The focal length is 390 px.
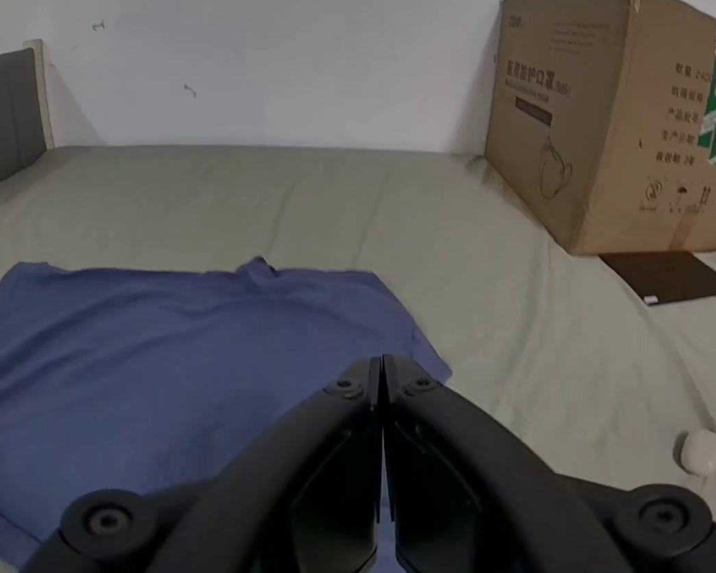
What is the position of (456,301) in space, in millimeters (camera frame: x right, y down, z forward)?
(137, 25, 545)

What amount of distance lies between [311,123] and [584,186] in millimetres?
792

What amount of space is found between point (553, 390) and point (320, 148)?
0.920 metres

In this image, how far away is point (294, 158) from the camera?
1.004 m

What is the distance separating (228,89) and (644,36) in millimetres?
1059

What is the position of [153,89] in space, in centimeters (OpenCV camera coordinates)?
(-65.2, -56.6, 99.9)

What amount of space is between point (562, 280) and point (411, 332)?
11.46 inches

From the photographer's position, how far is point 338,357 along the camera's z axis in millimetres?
451

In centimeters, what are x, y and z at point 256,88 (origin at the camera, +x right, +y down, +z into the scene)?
(-30.9, -56.0, 101.4)

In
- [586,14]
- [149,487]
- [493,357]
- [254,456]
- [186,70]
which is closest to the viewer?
[254,456]

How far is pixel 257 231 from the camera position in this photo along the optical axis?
680mm

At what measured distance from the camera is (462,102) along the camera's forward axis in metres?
1.047

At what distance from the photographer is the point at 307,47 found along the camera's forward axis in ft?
3.096

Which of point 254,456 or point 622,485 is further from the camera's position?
point 622,485

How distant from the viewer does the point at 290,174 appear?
905 mm

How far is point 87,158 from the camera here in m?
0.963

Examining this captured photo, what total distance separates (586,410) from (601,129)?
45.5 cm

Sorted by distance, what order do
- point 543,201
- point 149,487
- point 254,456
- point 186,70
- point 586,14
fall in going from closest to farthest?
point 254,456 → point 149,487 → point 586,14 → point 543,201 → point 186,70

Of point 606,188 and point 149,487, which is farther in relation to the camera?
point 606,188

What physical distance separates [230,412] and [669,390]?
0.514 metres

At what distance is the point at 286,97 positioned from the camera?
1032 millimetres

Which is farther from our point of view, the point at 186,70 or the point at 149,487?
the point at 186,70

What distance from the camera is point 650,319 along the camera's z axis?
1.639 feet
